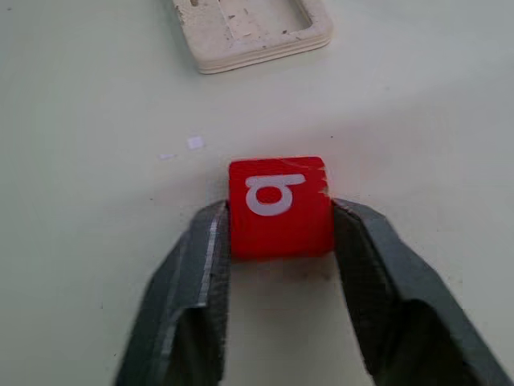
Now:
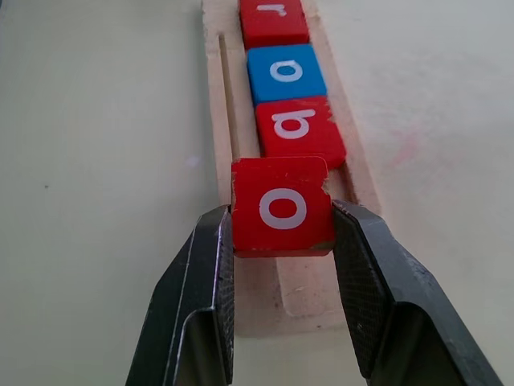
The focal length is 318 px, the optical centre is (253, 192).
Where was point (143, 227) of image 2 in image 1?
[112, 26]
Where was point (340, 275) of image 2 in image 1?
on the gripper
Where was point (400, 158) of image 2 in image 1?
out of view
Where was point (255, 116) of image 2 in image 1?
out of view
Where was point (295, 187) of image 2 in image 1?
moved
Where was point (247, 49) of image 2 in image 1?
out of view
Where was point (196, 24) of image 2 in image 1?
out of view
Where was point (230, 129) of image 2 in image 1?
out of view
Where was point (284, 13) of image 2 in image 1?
out of view
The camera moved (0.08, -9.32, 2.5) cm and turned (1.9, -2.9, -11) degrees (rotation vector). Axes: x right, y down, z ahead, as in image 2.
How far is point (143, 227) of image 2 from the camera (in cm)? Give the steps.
Same point in image 1: (112, 26)
Lens distortion: small
With the camera's turn undone = (112, 26) rotated by (-1.9, 2.9, 11) degrees = (165, 21)
Disparity in y = 21 − 227 = -206 px
Pixels from centre = 21 − 192 = -171 px
Depth = (focal length × move down − pixels from centre × move ahead) ÷ disparity = (318 × (-9.32) − (-171) × 2.5) ÷ (-206) = (-2963.76 − (-427.5)) ÷ (-206) = -2536.26 ÷ (-206) = 12.3 cm
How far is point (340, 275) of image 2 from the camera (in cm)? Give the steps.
Same point in image 1: it moves with the camera, so can't triangulate
Estimated depth ≈ 8.7 cm
